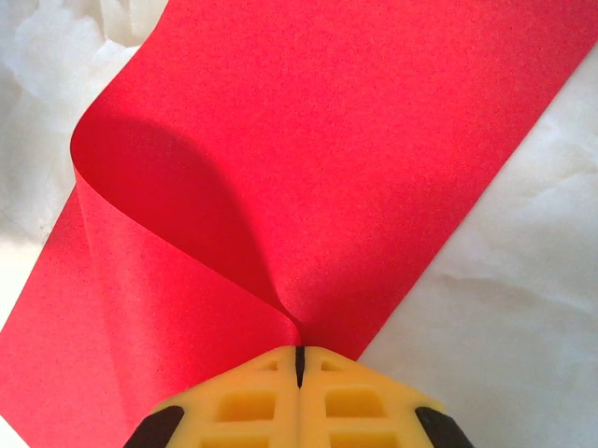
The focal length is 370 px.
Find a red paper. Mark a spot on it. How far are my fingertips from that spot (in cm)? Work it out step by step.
Where the fingertips would meet: pixel (301, 366), depth: about 9.3 cm
Red paper: pixel (283, 158), depth: about 9.2 cm
Ahead = object depth - fingertip depth = 9.2 - 9.3 = -0.1 cm
Right of the fingertips: about -0.5 cm
Down from the fingertips: about -5.3 cm
Straight-line distance = sqrt(ahead^2 + right^2 + down^2) = sqrt((-0.1)^2 + (-0.5)^2 + (-5.3)^2) = 5.3 cm
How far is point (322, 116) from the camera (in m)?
0.090
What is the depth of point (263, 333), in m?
0.094
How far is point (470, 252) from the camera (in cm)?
8.4
